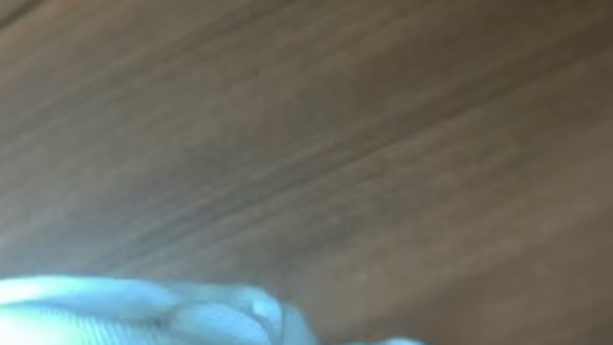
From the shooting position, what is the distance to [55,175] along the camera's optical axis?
1.797 ft

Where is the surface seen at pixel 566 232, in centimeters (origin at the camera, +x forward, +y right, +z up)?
(41.7, 14.1, -3.2)

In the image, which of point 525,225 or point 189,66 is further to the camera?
point 189,66

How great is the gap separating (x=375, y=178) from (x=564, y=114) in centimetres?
11.5

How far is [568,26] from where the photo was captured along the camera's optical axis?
433 mm

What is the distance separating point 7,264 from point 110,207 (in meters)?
0.099

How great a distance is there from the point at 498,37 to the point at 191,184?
8.72 inches

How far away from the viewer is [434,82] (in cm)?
45.6

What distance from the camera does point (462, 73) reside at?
1.479ft

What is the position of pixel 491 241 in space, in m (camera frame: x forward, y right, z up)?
(0.430, 0.104, -0.038)

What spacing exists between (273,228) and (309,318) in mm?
61

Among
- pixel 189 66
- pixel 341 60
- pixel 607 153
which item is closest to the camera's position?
pixel 607 153

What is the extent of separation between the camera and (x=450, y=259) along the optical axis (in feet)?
1.432

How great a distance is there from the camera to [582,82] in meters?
0.426

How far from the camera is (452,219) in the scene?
1.442ft

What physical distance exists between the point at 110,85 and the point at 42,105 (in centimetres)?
6.5

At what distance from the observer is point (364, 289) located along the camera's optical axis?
45.1 cm

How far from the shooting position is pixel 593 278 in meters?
0.409

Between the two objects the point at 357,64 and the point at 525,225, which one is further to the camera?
the point at 357,64

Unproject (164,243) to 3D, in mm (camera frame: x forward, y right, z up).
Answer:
(506, -98, -48)

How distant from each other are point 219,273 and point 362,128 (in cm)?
13.3

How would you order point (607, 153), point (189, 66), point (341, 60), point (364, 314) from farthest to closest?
1. point (189, 66)
2. point (341, 60)
3. point (364, 314)
4. point (607, 153)

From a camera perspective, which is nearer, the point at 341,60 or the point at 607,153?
the point at 607,153
